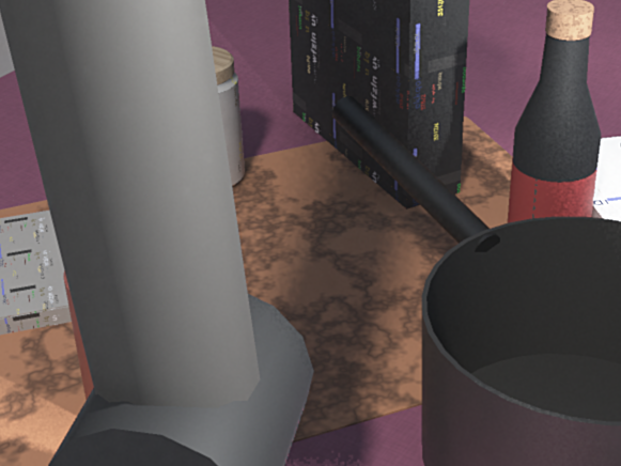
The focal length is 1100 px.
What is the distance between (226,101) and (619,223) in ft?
1.21

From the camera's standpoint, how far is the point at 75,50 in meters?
0.38

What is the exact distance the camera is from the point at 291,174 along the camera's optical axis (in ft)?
3.31

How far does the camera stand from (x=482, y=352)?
2.492 feet

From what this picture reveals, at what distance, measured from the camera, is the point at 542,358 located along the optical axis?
0.77 m

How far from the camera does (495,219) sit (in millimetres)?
935

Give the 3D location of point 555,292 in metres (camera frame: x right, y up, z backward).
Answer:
(0.167, -0.040, -0.750)

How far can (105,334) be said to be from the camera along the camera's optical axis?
450 millimetres

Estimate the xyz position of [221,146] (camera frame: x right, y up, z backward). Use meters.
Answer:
(-0.035, 0.034, -0.432)

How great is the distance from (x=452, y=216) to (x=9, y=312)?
33.9 centimetres

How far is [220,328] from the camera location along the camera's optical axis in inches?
18.01

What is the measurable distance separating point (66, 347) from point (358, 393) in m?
0.22

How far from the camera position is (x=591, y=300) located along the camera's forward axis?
749 mm

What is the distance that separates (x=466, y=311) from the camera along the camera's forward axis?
73.0 cm

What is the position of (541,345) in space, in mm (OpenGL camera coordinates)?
(162, -79, -773)
